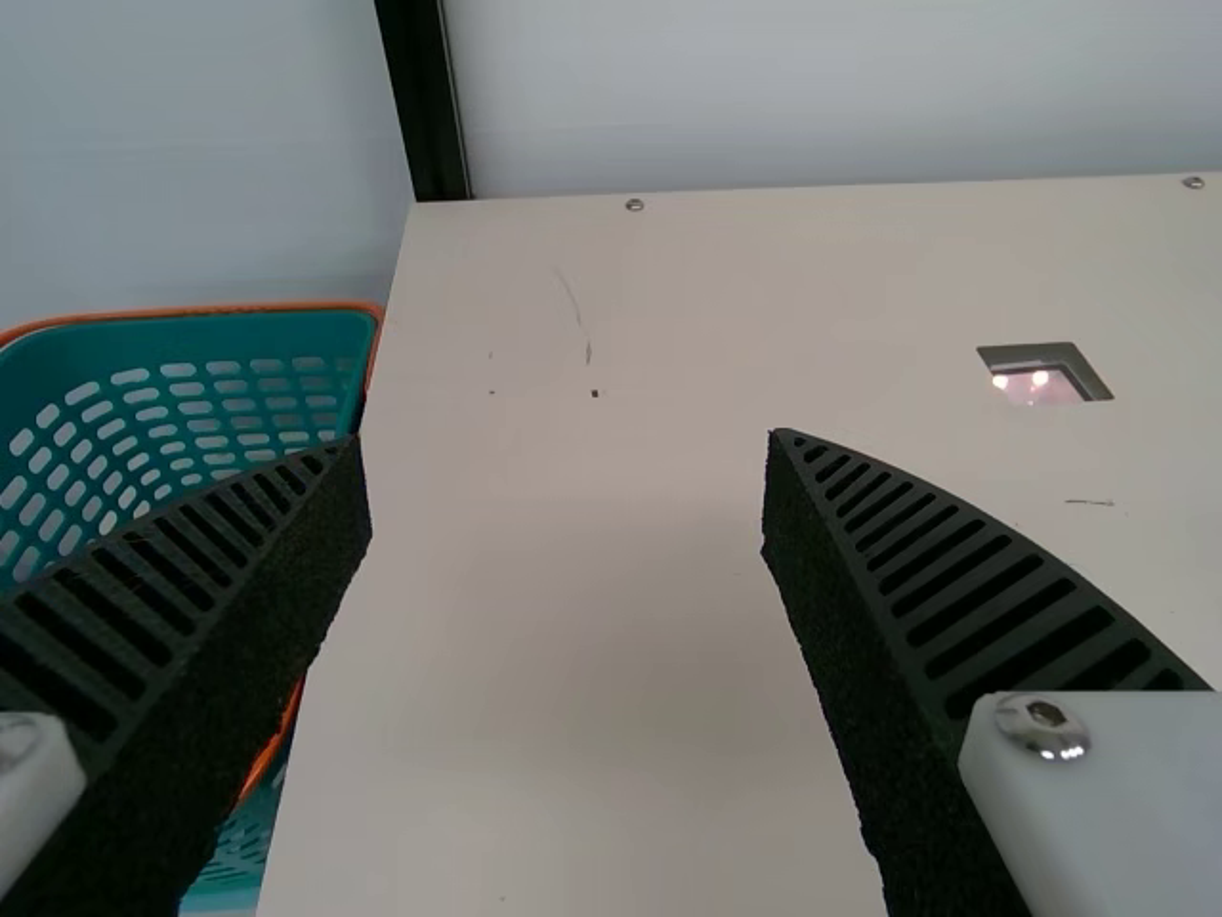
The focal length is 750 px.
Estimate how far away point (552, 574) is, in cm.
34.0
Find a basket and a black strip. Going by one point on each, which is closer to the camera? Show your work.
Basket: pixel (128, 411), depth: about 58.3 cm
Black strip: pixel (417, 96), depth: about 51.2 cm
Compare the depths: 51.2 < 58.3
Closer: black strip
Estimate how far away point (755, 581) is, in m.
0.337
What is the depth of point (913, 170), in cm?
61.3
